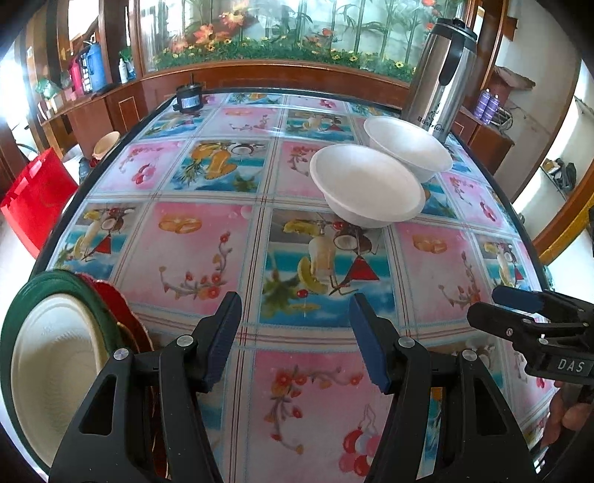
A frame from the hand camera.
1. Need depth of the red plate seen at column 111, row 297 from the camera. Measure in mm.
128 mm
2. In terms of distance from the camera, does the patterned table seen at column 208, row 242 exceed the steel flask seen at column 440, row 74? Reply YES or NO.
NO
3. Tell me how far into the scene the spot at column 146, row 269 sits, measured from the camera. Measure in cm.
19 cm
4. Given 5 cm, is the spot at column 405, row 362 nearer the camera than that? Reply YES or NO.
NO
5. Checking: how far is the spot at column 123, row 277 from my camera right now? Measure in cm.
18 cm
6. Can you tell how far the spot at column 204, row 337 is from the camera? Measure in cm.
8 cm
